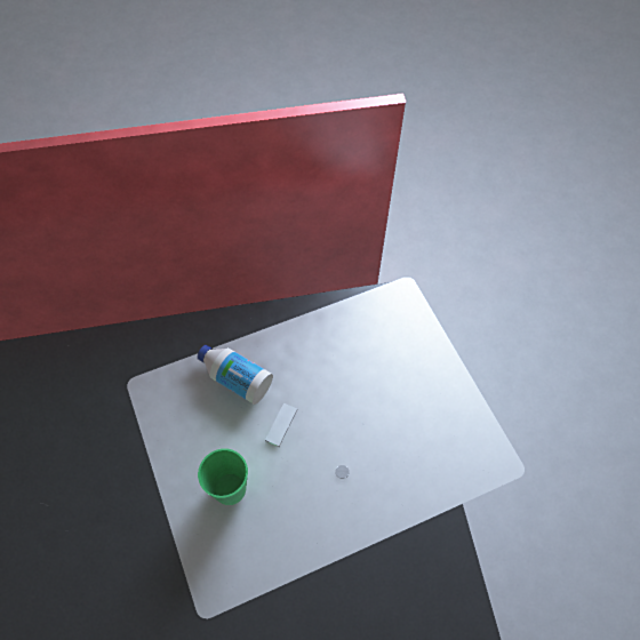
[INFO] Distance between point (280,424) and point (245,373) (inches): 4.3
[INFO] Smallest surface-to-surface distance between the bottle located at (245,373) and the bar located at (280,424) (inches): 1.5
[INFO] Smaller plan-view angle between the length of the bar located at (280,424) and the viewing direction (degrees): 24
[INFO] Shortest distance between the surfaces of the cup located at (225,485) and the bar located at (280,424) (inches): 2.8
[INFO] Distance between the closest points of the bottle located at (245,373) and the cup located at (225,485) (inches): 4.5
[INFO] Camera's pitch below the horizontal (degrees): 61
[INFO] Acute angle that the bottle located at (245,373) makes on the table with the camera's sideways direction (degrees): 32
